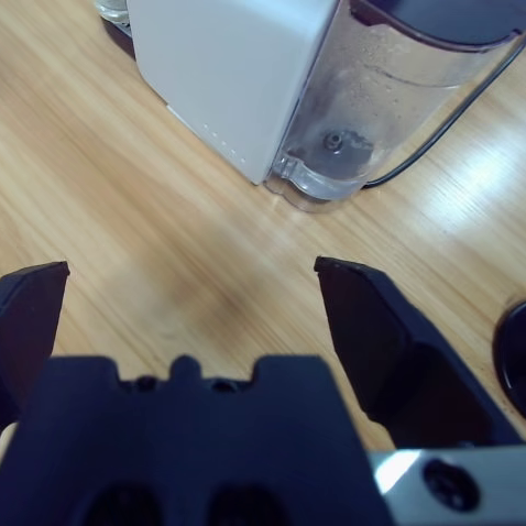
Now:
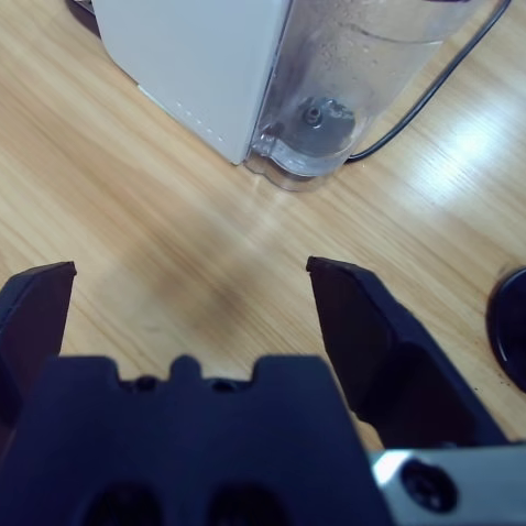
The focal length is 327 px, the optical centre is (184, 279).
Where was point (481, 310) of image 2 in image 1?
[488, 338]
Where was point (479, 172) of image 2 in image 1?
[490, 203]
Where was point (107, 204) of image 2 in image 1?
[132, 214]
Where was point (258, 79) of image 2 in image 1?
[284, 109]
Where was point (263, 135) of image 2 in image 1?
[284, 159]
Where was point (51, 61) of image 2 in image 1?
[86, 77]
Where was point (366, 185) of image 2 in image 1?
[381, 210]
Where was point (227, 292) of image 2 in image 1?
[242, 305]
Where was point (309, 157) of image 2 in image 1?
[328, 181]
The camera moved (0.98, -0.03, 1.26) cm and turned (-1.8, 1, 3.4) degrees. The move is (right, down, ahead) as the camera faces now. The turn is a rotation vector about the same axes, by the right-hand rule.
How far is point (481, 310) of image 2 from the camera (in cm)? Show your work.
Same point in image 1: (488, 338)
Lens distortion: too large to triangulate
Depth ≈ 25.9 cm
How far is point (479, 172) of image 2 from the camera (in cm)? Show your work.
Same point in image 1: (490, 203)
Lens distortion: too large to triangulate
Depth ≈ 28.7 cm
